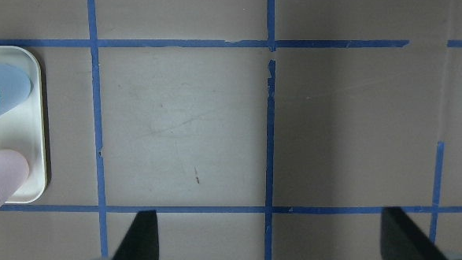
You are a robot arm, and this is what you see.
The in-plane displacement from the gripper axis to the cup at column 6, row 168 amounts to 312 millimeters left and 83 millimeters down.
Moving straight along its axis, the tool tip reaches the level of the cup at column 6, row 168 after 295 millimeters.
